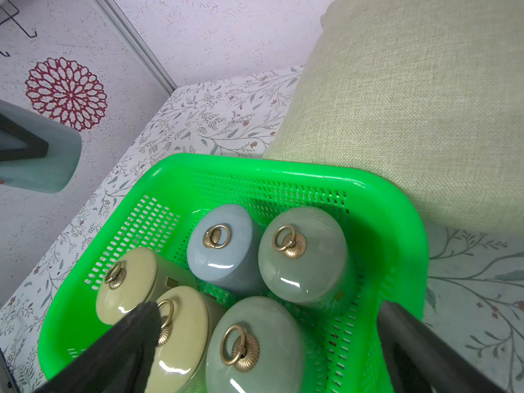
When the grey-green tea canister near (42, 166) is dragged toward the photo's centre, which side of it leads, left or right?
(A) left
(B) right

(B)

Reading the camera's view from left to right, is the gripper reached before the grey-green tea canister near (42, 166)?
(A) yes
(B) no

(B)

